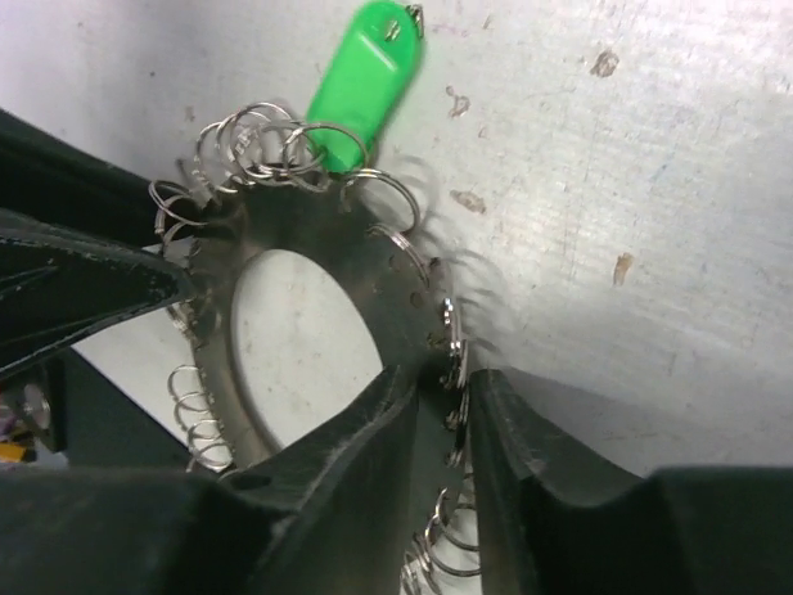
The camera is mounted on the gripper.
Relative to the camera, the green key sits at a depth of 14.3 cm.
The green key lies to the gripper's left.
